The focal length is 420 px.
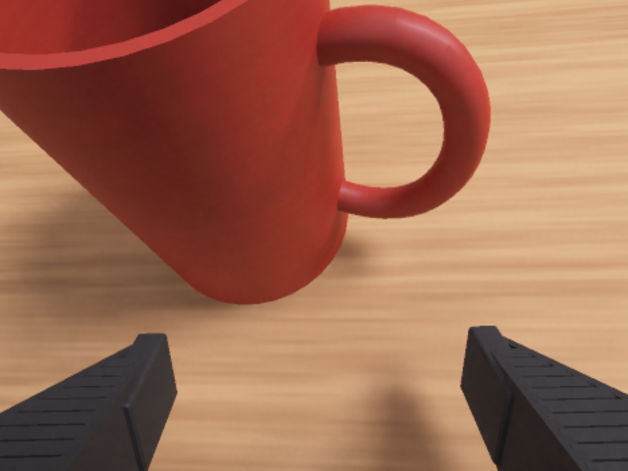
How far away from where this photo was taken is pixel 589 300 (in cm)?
13.5

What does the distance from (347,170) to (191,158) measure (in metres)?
0.101

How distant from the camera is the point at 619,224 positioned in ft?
0.475

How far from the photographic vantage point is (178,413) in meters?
0.134

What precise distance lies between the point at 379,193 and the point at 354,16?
0.202ft

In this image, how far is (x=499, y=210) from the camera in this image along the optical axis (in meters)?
0.153

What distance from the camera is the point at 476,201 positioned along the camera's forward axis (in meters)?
0.155

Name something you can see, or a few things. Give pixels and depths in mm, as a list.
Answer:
- mug (201, 89): 63 mm

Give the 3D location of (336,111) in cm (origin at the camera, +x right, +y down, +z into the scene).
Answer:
(0.6, -3.2, 10.5)

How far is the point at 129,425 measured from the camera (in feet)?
0.273

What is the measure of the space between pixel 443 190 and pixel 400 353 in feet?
0.184

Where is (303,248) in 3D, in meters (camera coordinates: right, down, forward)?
(-0.003, 0.004, 0.125)

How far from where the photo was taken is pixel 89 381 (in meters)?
0.085

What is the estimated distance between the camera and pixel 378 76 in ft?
0.624
